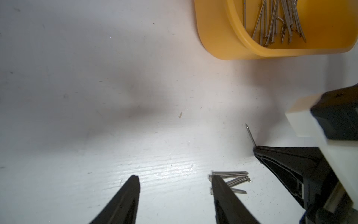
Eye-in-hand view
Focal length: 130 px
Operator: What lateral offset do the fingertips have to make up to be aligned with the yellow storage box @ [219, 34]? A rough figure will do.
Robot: About 4 centimeters to the right.
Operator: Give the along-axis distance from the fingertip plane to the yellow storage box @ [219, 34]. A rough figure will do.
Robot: I'd say 8 centimeters.
